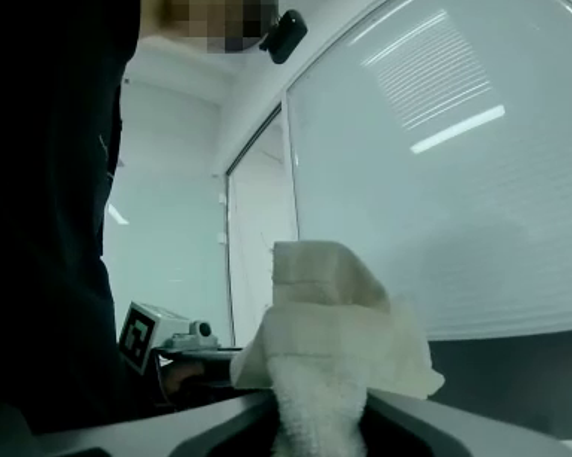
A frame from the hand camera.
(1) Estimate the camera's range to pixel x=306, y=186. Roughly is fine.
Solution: 97 centimetres
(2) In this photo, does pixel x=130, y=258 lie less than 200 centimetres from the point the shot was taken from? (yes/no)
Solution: yes
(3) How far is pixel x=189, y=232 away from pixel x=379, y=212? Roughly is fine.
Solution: 151 centimetres
